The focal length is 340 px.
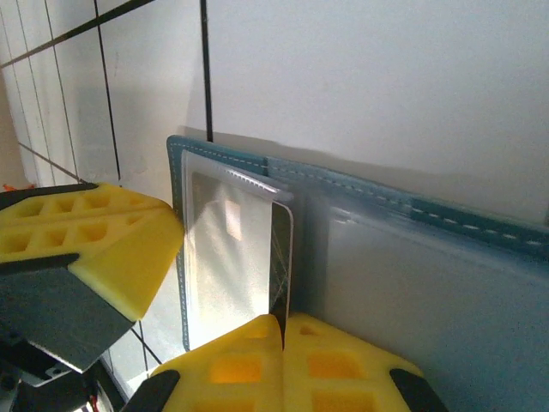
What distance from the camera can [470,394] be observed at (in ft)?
0.221

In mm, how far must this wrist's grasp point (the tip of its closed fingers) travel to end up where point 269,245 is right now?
25

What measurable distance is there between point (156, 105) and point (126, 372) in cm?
25.0

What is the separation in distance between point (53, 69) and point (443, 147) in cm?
29.4

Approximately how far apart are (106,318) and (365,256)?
93 mm

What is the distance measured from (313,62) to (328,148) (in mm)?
21

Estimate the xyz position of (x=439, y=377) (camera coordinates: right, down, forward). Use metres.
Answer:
(0.035, 0.036, 0.072)

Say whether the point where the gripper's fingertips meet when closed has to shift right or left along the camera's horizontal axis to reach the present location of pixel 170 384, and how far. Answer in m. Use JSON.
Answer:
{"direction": "left", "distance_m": 0.021}

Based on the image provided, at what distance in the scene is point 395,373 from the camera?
62 millimetres

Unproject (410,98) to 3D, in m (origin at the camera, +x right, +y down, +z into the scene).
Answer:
(0.026, -0.022, 0.066)

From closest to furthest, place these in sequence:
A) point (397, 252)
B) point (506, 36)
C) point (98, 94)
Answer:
point (506, 36)
point (397, 252)
point (98, 94)

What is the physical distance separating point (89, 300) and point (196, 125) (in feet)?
0.231

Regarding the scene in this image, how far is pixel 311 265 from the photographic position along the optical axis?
0.092 m

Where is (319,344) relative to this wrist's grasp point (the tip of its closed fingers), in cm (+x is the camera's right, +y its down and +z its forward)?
(0.8, -0.5, -1.9)

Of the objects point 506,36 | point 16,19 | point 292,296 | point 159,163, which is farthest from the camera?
point 16,19

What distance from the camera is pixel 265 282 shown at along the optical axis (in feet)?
0.352

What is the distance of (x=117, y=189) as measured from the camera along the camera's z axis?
13.8cm

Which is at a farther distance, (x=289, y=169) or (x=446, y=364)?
(x=289, y=169)

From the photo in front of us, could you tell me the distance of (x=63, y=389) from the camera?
358 mm

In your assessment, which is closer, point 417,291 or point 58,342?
point 417,291

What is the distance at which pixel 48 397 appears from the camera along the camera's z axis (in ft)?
1.137

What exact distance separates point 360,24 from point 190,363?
7.7 cm

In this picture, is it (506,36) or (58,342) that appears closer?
(506,36)

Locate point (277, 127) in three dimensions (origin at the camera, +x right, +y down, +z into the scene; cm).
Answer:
(0.1, -2.3, 9.4)

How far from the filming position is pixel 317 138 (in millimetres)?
85

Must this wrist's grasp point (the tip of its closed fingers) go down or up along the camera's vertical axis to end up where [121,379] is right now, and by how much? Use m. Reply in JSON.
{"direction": "down", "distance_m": 0.125}

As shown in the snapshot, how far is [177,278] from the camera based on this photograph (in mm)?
168
